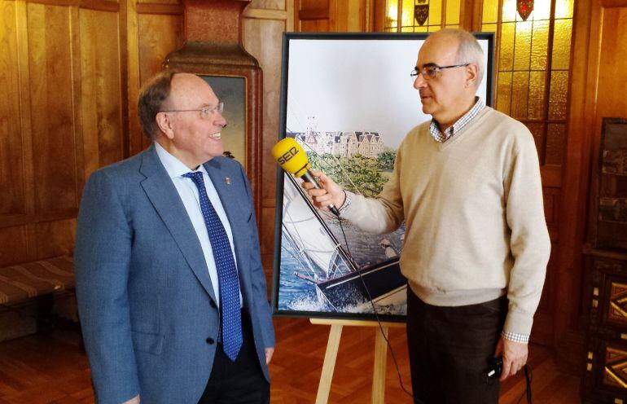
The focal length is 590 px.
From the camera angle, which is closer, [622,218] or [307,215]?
[307,215]

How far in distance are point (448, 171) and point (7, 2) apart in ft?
11.2

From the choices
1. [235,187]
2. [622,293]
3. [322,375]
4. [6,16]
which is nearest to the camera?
[235,187]

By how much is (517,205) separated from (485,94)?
2.32ft

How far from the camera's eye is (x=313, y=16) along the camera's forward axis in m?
4.66

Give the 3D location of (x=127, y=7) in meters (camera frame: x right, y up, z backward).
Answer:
(-1.40, 1.47, -4.46)

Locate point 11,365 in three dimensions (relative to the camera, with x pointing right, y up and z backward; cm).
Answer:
(-189, -102, -371)

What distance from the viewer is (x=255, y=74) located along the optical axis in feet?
14.0

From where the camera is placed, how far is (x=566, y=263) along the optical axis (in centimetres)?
371

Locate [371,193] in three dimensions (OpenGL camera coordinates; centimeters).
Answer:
(23, 3, -238)

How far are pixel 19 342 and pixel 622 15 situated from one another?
434 cm

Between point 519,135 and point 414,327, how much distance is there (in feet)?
2.40

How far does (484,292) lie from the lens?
1.84 metres

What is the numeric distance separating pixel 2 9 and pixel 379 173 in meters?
2.97

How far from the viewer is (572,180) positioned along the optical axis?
11.9 feet

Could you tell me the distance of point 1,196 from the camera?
399 centimetres

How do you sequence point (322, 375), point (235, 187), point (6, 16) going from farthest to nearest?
1. point (6, 16)
2. point (322, 375)
3. point (235, 187)

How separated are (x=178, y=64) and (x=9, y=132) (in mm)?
1217

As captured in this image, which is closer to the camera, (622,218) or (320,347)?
(622,218)

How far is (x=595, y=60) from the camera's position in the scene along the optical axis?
11.2 ft

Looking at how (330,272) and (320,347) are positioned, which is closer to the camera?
(330,272)

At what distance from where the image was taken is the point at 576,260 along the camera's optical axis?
12.0 ft

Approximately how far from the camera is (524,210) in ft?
5.75
